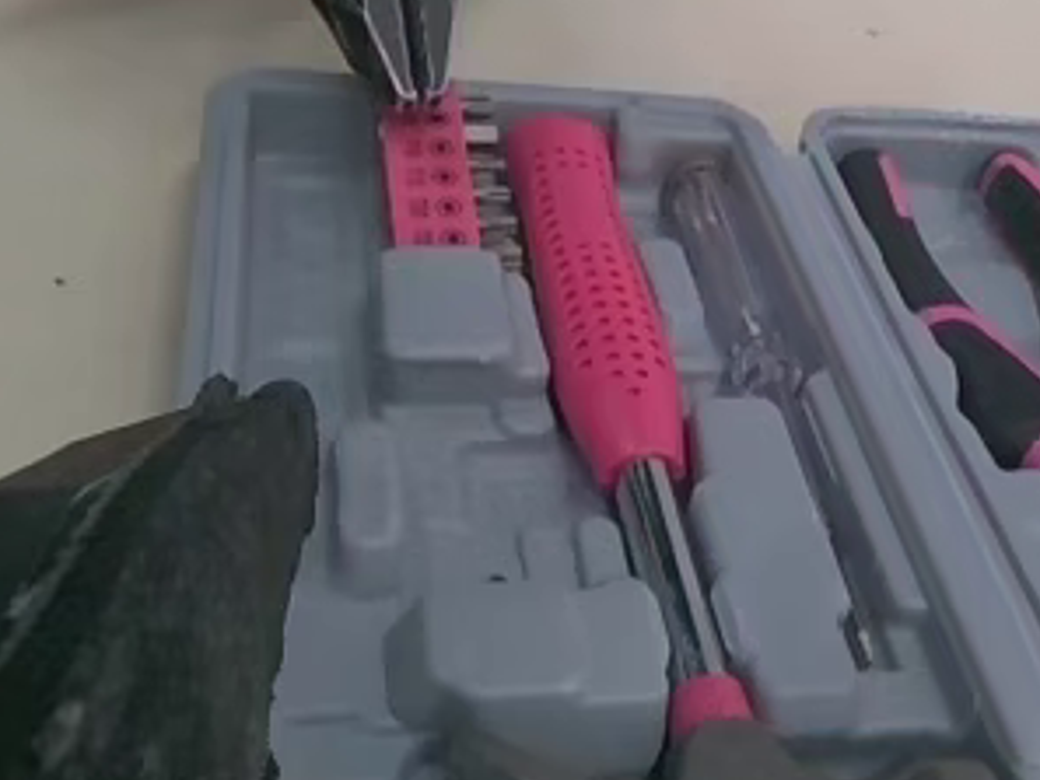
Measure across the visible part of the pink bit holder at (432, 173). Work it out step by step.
Real size: about 1.7 cm
Edge pixels: (384, 180), (471, 168)
Size in the image = sqrt((471 - 384)^2 + (180 - 168)^2) = 88 px
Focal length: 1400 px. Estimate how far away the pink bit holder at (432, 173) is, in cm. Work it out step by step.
Distance from the camera = focal length * real size / size in the image = 1400 * 1.7 / 88 = 27.0 cm
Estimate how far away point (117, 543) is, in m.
0.068
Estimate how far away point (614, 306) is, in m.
0.249
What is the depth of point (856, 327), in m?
0.256
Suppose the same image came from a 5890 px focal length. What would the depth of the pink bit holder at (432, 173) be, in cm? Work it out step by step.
Distance from the camera = focal length * real size / size in the image = 5890 * 1.7 / 88 = 113.8 cm
